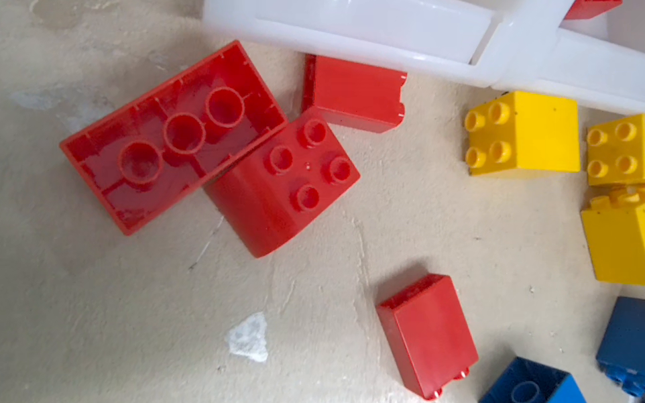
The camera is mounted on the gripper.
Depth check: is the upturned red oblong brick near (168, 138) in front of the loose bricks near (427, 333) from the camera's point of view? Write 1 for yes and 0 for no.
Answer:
1
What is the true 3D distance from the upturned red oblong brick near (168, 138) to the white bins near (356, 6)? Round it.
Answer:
That's roughly 7 centimetres.
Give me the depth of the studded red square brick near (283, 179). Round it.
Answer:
The depth is 16 centimetres.
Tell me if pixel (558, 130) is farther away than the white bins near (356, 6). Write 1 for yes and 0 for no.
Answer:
1
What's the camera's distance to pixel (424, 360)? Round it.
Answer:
18 centimetres.
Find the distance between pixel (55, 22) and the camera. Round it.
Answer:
Roughly 16 centimetres.
